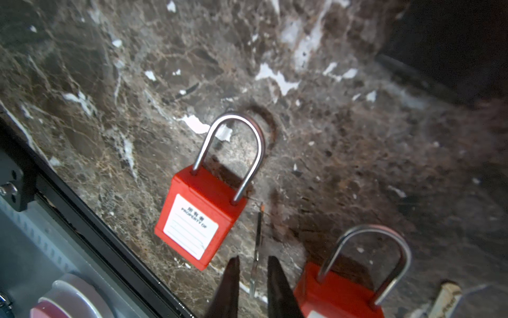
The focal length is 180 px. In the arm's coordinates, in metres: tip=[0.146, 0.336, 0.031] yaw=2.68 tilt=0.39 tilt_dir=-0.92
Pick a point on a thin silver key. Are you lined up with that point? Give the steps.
Thin silver key: at (257, 248)
Going straight down, the gripper lands at: (259, 242)
Gap right in the image: about -0.001 m
Gap up in the image: about -0.004 m
Image right, in the arm's axes = (cos(yaw), sin(yaw)) = (cos(2.68), sin(2.68)) = (-0.895, 0.445)
Image up, in the arm's axes = (-sin(yaw), cos(yaw)) = (-0.445, -0.895)
Move = gap right * image right + gap up * image up = -0.001 * (-0.895, 0.445) + (-0.004) * (-0.445, -0.895) = (0.003, 0.003) m
Goal = tip + move = (0.146, 0.336) + (0.003, 0.003) = (0.149, 0.339) m
Length of the move = sqrt(0.003^2 + 0.003^2) = 0.004 m
Lined up (within 0.02 m)? 0.004 < 0.02, so yes
